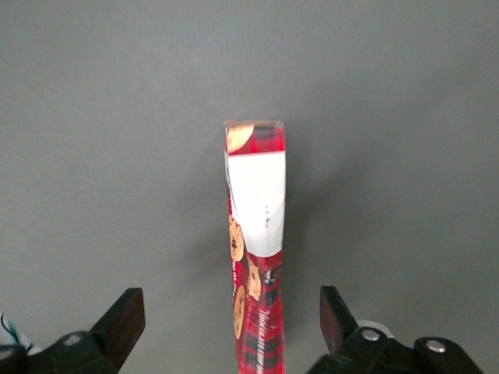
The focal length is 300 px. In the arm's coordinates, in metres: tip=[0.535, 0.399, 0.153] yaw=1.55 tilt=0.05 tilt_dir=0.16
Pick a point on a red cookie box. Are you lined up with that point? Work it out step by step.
Red cookie box: pixel (256, 241)
Spot straight below the gripper: (235, 232)
Offset right in the image ≈ 0.017 m
Offset up in the image ≈ -0.002 m
Image right, in the arm's axes = (cos(yaw), sin(yaw)) = (cos(1.55), sin(1.55)) = (0.021, 1.000)
Image up, in the arm's axes = (-sin(yaw), cos(yaw)) = (-1.000, 0.021)
Move = offset right × image right + offset up × image up = 0.017 × (0.021, 1.000) + (-0.002) × (-1.000, 0.021) = (0.002, 0.017) m
Target = tip + move = (0.535, 0.399) + (0.002, 0.017) = (0.537, 0.416) m
Distance to move = √(0.002² + 0.017²) = 0.017 m
Lined up (within 0.02 m)? 0.017 < 0.02, so yes
